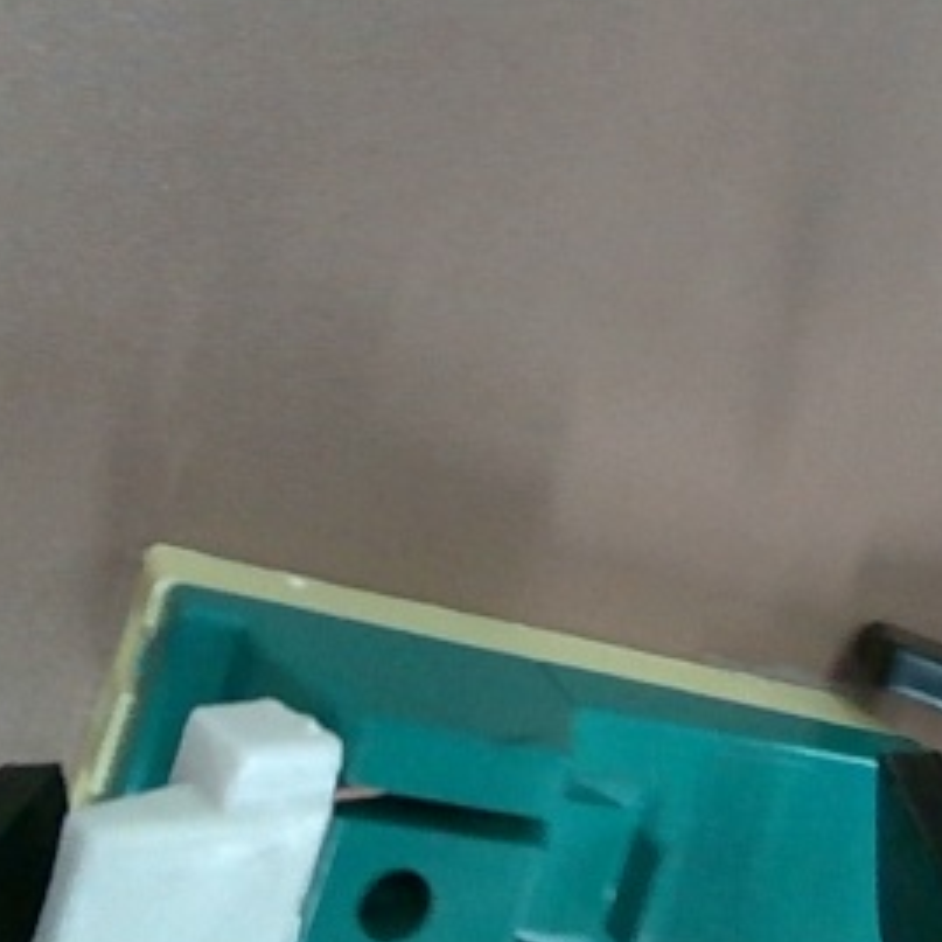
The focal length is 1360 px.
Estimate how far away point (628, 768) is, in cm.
17.7
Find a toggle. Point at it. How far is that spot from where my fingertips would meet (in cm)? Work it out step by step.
Where the fingertips would meet: at (479, 779), depth ~ 16.4 cm
Toggle: at (183, 940), depth ~ 12.8 cm
Forward = object depth - fingertip depth = 12.8 - 16.4 = -3.6 cm
Right of the fingertips ~ -2.6 cm
Down from the fingertips ~ 0.3 cm
Straight-line distance = sqrt(forward**2 + right**2 + down**2) = sqrt((-3.6)**2 + (-2.6)**2 + 0.3**2) = 4.5 cm
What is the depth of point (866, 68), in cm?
21.7
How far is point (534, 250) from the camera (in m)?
0.199
